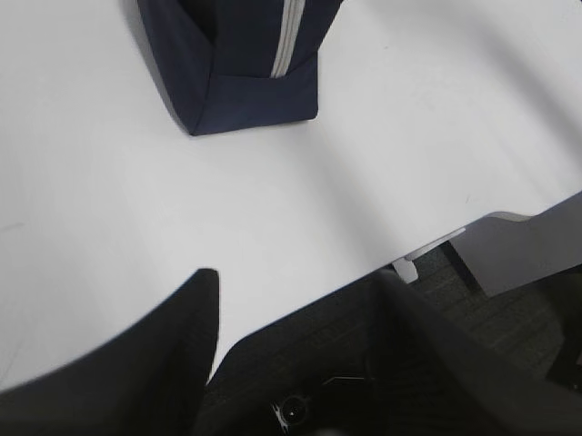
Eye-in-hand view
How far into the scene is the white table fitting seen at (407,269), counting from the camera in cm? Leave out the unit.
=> 130
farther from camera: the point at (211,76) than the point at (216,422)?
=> No
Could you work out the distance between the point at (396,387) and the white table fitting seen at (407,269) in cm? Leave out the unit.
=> 125
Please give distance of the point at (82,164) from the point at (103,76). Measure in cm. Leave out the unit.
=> 10
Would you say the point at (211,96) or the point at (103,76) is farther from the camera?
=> point at (103,76)
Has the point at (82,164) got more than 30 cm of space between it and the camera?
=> Yes
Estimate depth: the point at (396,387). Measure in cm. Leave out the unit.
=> 10
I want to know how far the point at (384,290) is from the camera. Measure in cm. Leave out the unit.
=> 10
